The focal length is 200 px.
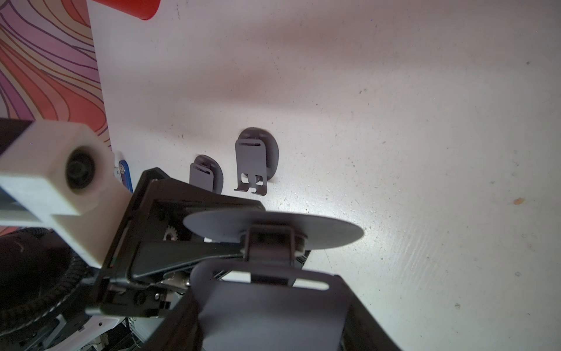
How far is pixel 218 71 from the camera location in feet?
1.096

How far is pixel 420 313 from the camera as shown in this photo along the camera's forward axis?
0.888 feet

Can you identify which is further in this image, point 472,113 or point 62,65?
point 62,65

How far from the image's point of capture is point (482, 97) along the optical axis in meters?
0.194

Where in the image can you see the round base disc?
(273, 219)

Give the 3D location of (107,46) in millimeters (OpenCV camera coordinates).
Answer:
(-387, -284, 465)

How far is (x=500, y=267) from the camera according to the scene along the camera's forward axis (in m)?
0.218

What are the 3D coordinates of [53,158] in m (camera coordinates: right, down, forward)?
(-0.103, -0.007, 0.093)

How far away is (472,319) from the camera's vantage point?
24.3 cm

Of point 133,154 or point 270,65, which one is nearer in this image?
point 270,65

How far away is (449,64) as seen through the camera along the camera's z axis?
19.9 centimetres

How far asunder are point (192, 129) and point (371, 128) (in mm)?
325

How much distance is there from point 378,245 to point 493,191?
0.431 ft

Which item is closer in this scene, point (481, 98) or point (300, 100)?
point (481, 98)

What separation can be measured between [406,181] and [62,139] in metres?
0.308

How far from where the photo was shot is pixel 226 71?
32.6 centimetres

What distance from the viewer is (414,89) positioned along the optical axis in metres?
0.217

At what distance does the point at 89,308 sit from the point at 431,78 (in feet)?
1.134
